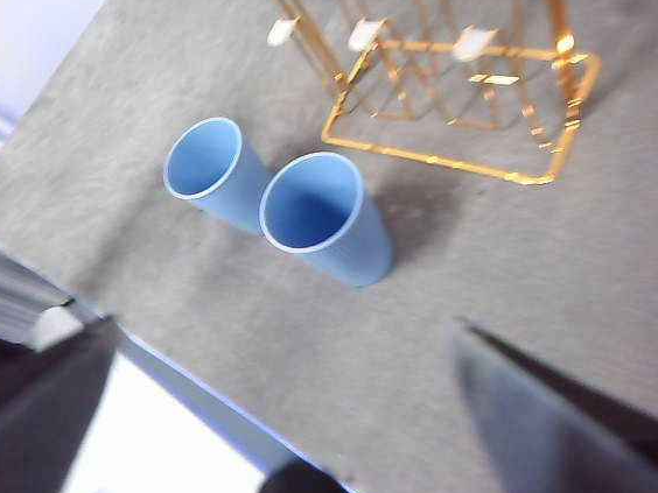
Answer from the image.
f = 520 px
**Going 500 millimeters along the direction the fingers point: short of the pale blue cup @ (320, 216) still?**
no

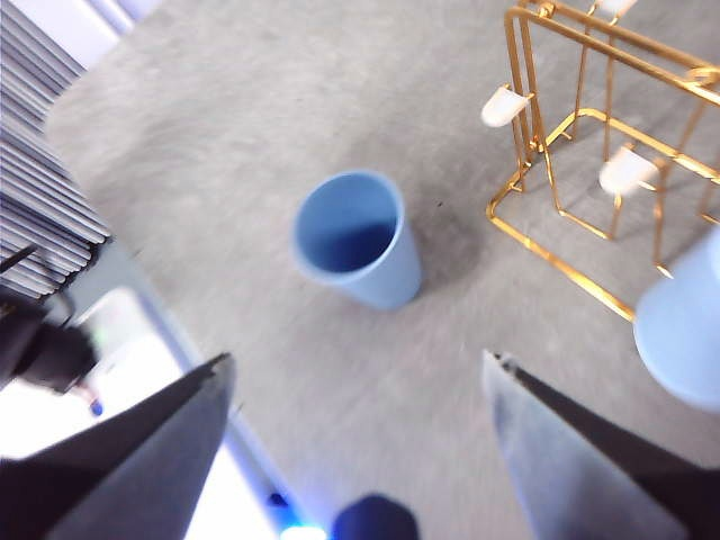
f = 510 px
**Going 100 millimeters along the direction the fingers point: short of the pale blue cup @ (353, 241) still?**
yes

